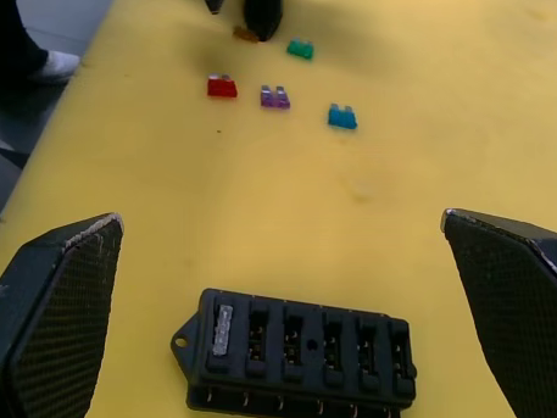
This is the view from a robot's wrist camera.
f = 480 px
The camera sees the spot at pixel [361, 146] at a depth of 30.5 centimeters.
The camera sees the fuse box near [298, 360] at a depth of 19.4 centimeters.
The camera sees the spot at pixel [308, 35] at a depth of 34.6 centimeters.
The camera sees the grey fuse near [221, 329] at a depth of 18.8 centimeters.
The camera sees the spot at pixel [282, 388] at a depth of 18.7 centimeters.
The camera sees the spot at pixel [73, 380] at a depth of 7.3 centimeters.
